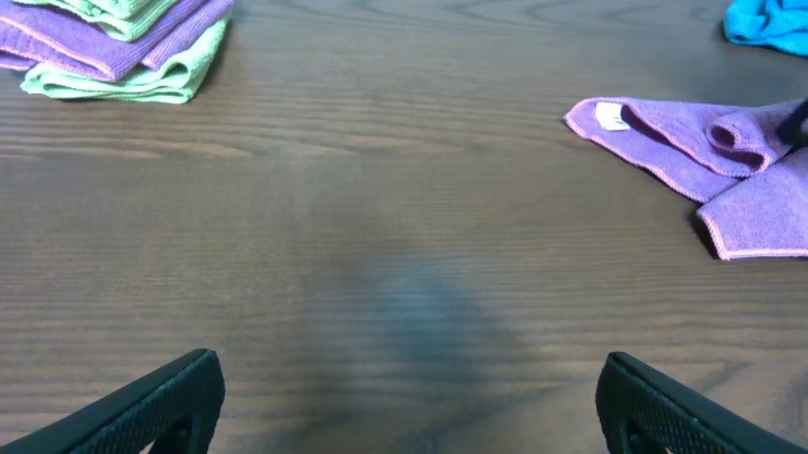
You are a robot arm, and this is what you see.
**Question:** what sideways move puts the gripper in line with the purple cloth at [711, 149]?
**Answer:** Right by 250 mm.

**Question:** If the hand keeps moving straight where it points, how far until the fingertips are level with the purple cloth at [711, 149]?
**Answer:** 258 mm.

